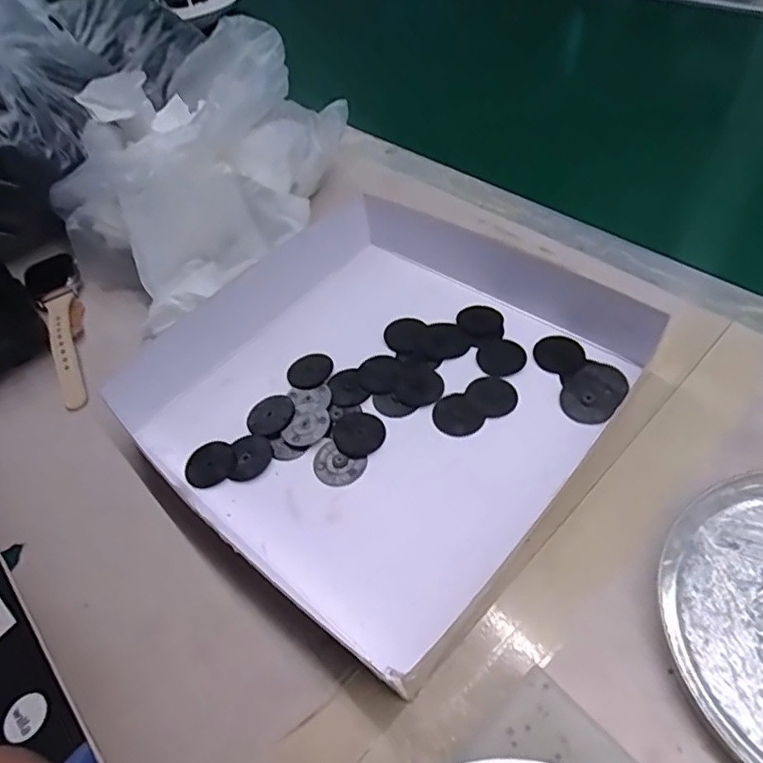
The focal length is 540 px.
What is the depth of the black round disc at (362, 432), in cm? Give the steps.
Edge pixels: (331, 433), (386, 433)
Actual size ≈ 2.9 cm
Apparent size = 386 - 331 = 55 px
Distance = focal length × actual size / apparent size = 540 × 2.9 / 55 = 28.5 cm
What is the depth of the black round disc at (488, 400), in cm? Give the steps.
Edge pixels: (465, 397), (518, 397)
Actual size ≈ 2.8 cm
Apparent size = 518 - 465 = 53 px
Distance = focal length × actual size / apparent size = 540 × 2.8 / 53 = 28.5 cm
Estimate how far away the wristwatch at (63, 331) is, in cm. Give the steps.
Edge pixels: (40, 260), (87, 402)
Actual size ≈ 9.9 cm
Apparent size = √((87 - 40)² + (402 - 260)²) = 150 px
Distance = focal length × actual size / apparent size = 540 × 9.9 / 150 = 35.6 cm
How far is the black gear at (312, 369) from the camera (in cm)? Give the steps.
Edge pixels: (287, 371), (332, 371)
Actual size ≈ 2.6 cm
Apparent size = 332 - 287 = 45 px
Distance = focal length × actual size / apparent size = 540 × 2.6 / 45 = 31.2 cm
